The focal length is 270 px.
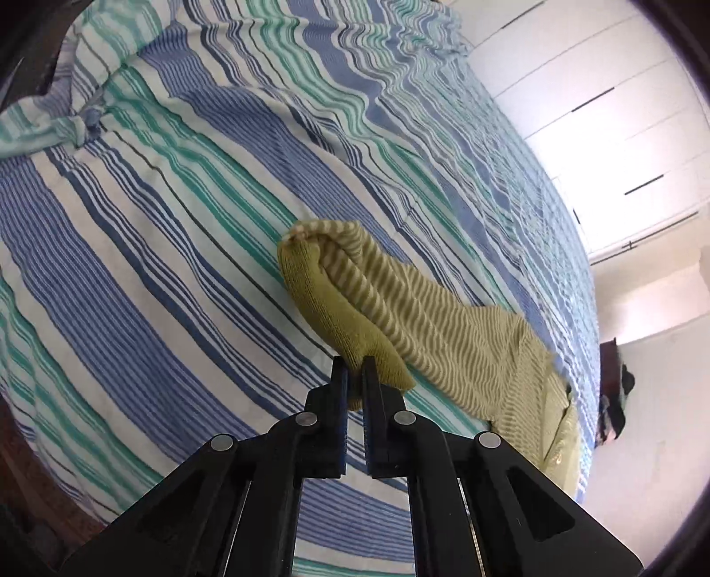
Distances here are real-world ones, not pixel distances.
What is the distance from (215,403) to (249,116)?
0.212m

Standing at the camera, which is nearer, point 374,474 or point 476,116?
point 374,474

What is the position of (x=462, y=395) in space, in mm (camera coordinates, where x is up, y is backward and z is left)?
(-96, -224, -103)

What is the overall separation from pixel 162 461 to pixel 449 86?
85.2 cm

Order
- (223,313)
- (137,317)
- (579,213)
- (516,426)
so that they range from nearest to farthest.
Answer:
(137,317)
(223,313)
(516,426)
(579,213)

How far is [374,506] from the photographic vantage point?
0.476 feet

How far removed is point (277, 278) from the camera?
16.4 cm

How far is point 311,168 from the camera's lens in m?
0.202

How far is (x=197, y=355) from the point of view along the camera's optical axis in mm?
124

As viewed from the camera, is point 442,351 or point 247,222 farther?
point 442,351

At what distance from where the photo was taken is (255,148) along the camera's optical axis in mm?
180

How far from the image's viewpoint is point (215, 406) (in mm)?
121

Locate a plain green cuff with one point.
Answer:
[328,310]

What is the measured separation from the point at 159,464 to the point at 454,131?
58.6 cm

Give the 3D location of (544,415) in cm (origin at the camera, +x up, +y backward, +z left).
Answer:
(-20.7, -33.5, -32.3)

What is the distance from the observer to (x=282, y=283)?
0.541 feet

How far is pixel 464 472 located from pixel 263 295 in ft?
0.448

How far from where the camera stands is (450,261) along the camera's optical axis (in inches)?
10.80
